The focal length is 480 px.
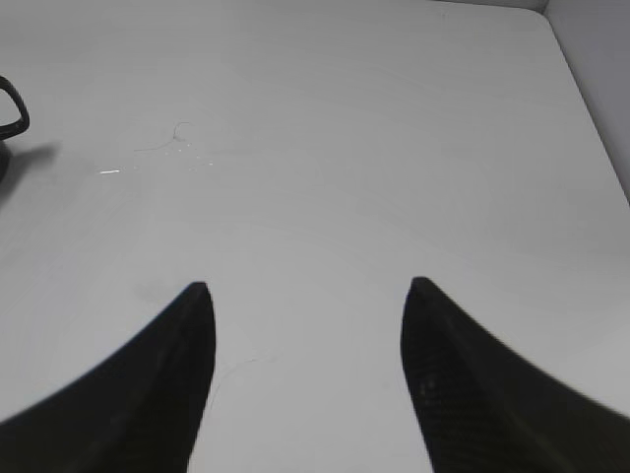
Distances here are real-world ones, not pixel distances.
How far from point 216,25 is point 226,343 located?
0.389m

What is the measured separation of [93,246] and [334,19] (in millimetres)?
387

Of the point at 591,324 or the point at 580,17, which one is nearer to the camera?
the point at 591,324

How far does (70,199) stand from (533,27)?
1.814 ft

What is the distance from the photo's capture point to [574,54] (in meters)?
0.550

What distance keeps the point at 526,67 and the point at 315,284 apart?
37.0 cm

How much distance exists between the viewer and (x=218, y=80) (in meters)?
0.498

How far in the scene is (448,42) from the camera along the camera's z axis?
56.6cm

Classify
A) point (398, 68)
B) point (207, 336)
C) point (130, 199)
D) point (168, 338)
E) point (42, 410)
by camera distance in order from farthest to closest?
1. point (398, 68)
2. point (130, 199)
3. point (207, 336)
4. point (168, 338)
5. point (42, 410)

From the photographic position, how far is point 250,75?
1.663ft

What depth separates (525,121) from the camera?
48.7cm

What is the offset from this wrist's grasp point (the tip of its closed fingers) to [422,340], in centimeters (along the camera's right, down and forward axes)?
(2.4, 0.1, -1.7)

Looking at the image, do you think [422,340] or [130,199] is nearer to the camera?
[422,340]

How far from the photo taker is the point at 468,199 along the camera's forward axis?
41.9cm

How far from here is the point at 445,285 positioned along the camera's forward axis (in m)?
0.365

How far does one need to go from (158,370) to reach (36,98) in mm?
475

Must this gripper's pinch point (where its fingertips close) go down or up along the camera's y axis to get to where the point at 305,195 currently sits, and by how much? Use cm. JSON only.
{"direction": "up", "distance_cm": 4.5}

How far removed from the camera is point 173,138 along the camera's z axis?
0.443m

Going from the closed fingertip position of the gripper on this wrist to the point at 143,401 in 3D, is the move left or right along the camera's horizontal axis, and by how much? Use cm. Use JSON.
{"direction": "left", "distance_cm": 2.5}

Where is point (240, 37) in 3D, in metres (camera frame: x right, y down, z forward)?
(-0.086, -0.204, 0.547)

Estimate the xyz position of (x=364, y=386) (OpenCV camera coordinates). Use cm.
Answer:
(3.1, 10.9, 31.5)

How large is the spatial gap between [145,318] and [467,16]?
0.517m

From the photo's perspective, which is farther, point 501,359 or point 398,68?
point 398,68

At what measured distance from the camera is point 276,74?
1.675 feet

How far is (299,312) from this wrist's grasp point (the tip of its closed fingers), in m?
0.227

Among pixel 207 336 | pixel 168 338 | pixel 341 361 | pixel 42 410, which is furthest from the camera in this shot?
pixel 341 361

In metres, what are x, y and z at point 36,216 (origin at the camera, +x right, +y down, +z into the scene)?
(-0.219, -0.002, 0.381)
